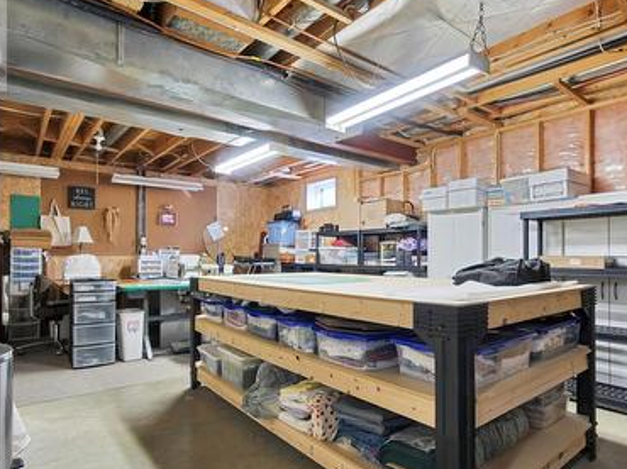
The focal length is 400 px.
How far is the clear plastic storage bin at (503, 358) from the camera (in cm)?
172.3
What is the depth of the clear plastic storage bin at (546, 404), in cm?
216.4
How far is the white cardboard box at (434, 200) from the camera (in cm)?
435.5
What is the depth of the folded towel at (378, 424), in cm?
192.0
